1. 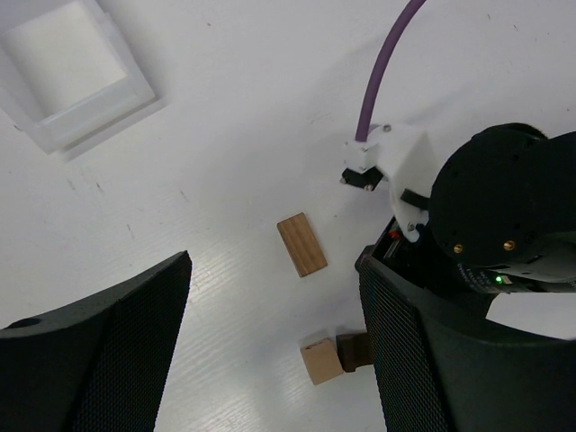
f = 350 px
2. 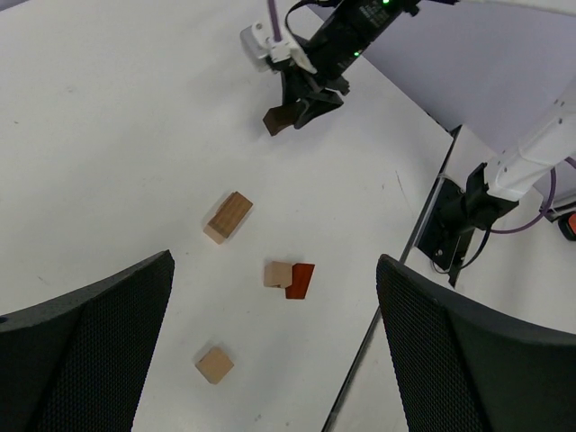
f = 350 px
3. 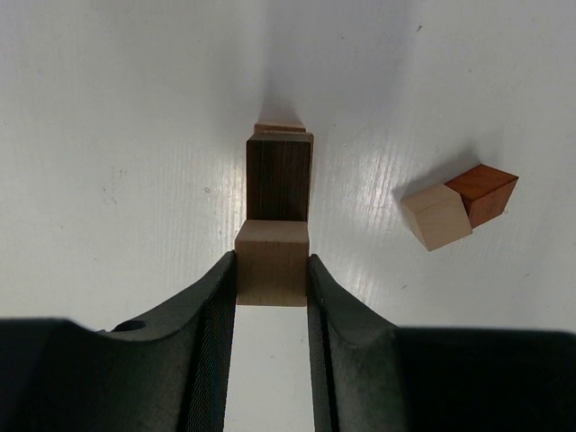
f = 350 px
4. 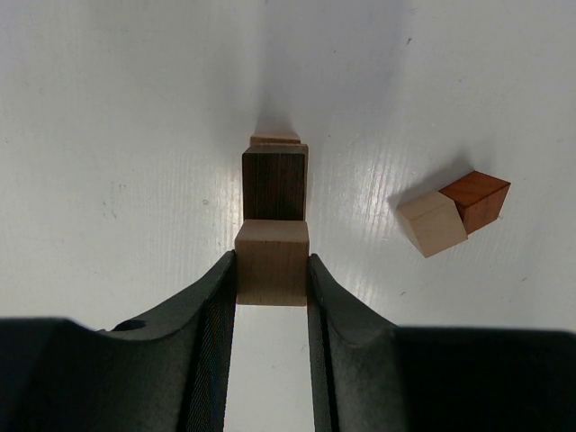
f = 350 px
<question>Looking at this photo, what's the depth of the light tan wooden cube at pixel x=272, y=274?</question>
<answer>Roughly 14.4 centimetres from the viewpoint.</answer>
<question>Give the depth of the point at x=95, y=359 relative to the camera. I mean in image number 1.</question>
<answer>The point at x=95, y=359 sits about 7.9 centimetres away.</answer>
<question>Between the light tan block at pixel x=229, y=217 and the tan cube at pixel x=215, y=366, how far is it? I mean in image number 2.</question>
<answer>About 18.2 centimetres.</answer>
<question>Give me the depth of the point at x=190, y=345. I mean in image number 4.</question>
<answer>Maybe 7.2 centimetres.</answer>
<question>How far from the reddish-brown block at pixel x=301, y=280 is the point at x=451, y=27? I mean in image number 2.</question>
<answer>Looks like 59.6 centimetres.</answer>
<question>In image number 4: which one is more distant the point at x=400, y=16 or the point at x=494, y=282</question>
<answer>It's the point at x=494, y=282.</answer>
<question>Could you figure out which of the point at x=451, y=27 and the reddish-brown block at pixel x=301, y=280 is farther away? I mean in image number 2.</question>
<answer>The point at x=451, y=27 is more distant.</answer>
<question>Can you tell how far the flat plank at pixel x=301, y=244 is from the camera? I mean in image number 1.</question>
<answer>Looks like 35.4 centimetres.</answer>
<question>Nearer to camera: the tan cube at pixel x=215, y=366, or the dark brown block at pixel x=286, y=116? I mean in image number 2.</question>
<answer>The closer one is the tan cube.</answer>
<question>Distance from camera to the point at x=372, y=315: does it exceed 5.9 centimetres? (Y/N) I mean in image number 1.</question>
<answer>Y</answer>
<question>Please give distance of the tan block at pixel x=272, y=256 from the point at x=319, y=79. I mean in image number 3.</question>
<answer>Approximately 13.0 centimetres.</answer>
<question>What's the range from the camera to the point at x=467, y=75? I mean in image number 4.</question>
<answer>Maybe 22.1 centimetres.</answer>
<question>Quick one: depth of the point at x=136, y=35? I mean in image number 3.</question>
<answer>About 21.0 centimetres from the camera.</answer>
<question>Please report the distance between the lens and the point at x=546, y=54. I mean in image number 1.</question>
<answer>The depth is 43.4 centimetres.</answer>
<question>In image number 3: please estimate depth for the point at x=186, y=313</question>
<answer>Roughly 8.4 centimetres from the viewpoint.</answer>
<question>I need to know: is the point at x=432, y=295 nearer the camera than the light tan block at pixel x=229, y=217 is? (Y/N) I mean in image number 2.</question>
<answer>Y</answer>
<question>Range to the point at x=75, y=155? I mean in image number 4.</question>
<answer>Close to 23.6 centimetres.</answer>
